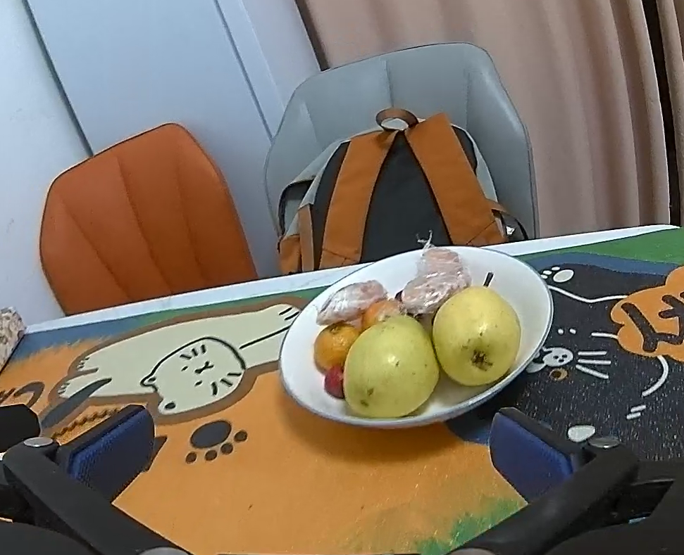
(1) Along the viewing direction, how far away is point <650, 22>? Roughly is fine.
Solution: 119 centimeters
(2) Along the viewing direction, how far away is the white plate seen at <525, 290>? Roughly is fine.
Solution: 38 centimeters
(3) Along the viewing direction, how far away is the white fridge seen at <164, 17>? Roughly is fine.
Solution: 102 centimeters
(4) Along the viewing direction, how far away is point <349, 361>? Roughly is fine.
Solution: 34 centimeters
(5) Along the viewing direction, how far away is point <10, 362>? Roughly is fine.
Solution: 65 centimeters
(6) Along the viewing direction, how far away is point <159, 499>? Roughly is fine.
Solution: 35 centimeters
(7) Quick one: point <293, 236> or point <247, 219>, which is farther out from the camera?
Solution: point <247, 219>
